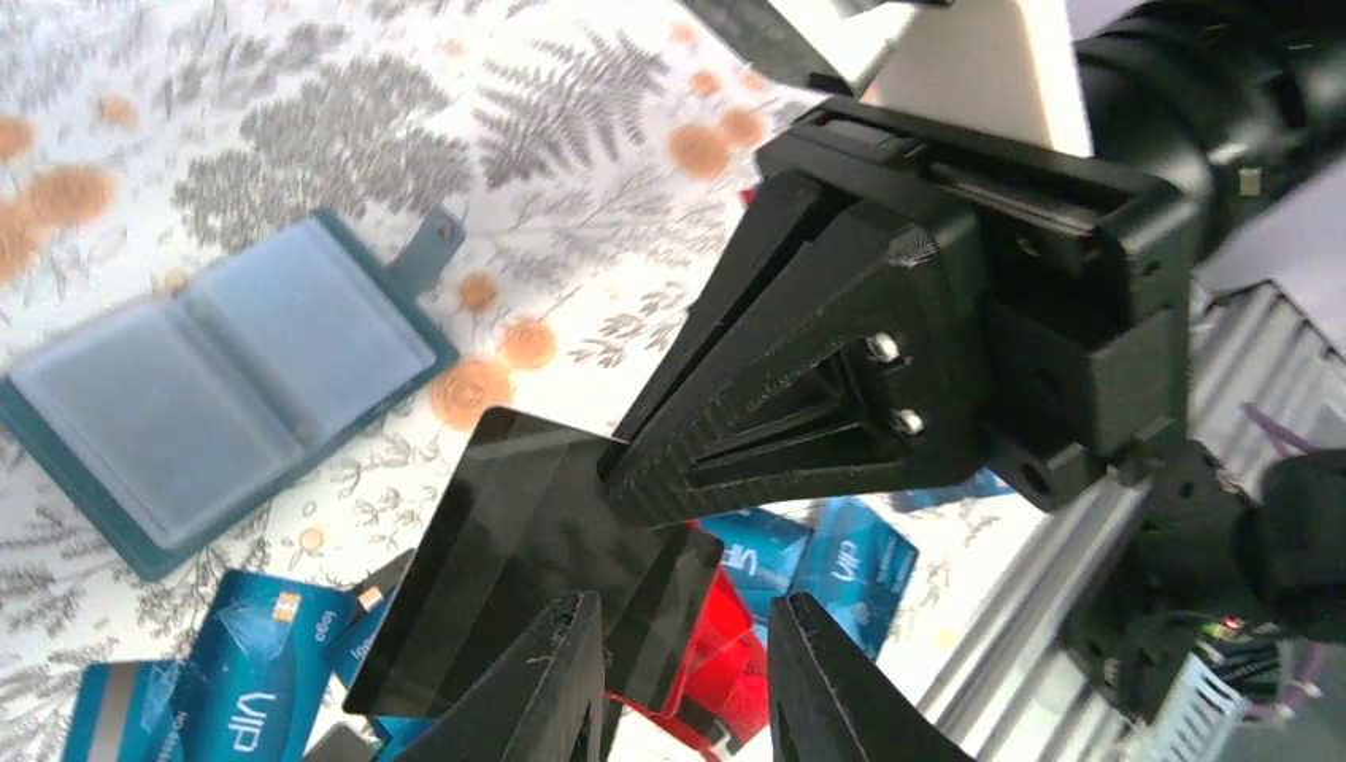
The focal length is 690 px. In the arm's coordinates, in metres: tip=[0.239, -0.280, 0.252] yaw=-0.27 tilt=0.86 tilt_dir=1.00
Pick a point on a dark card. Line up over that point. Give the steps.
Dark card: pixel (526, 540)
Spot straight below the gripper: (518, 643)
Error right in the image ≈ -0.018 m
Error up in the image ≈ 0.020 m
Image right, in the arm's axes = (cos(yaw), sin(yaw)) = (cos(-0.27), sin(-0.27)) = (0.964, -0.267)
Image up, in the arm's axes = (-sin(yaw), cos(yaw)) = (0.267, 0.964)
Move = error right × image right + error up × image up = -0.018 × (0.964, -0.267) + 0.020 × (0.267, 0.964) = (-0.012, 0.024) m
Goal = tip + move = (0.239, -0.280) + (-0.012, 0.024) = (0.227, -0.256) m
Distance to move = √((-0.012)² + 0.024²) = 0.027 m
Already lined up (within 0.02 m)? 0.027 ≥ 0.02, so no
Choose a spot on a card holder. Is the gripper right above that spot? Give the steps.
Card holder: pixel (180, 408)
Spot straight below the gripper: (518, 643)
Error right in the image ≈ -0.149 m
Error up in the image ≈ 0.093 m
Image right, in the arm's axes = (cos(yaw), sin(yaw)) = (cos(-0.27), sin(-0.27)) = (0.964, -0.267)
Image up, in the arm's axes = (-sin(yaw), cos(yaw)) = (0.267, 0.964)
Move = error right × image right + error up × image up = -0.149 × (0.964, -0.267) + 0.093 × (0.267, 0.964) = (-0.119, 0.129) m
Goal = tip + move = (0.239, -0.280) + (-0.119, 0.129) = (0.120, -0.151) m
Distance to move = √((-0.119)² + 0.129²) = 0.176 m
Lined up (within 0.02 m)? 0.176 ≥ 0.02, so no
